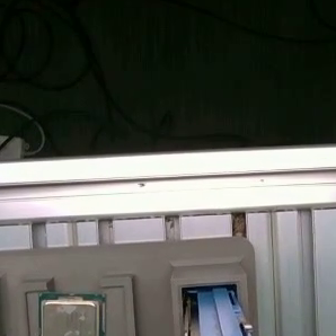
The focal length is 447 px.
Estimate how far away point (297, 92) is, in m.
1.099
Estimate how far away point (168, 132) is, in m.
1.092
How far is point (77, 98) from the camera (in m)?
1.086
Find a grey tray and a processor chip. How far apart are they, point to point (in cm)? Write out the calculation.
Grey tray: at (192, 255), depth ≈ 26.1 cm
Processor chip: at (69, 325), depth ≈ 24.7 cm
Difference in the image plane ≈ 7.8 cm
Depth difference = 26.1 - 24.7 = 1.4 cm
Straight-line distance = √(difference in the image plane² + depth difference²) = √(7.8² + 1.4²) = 7.9 cm
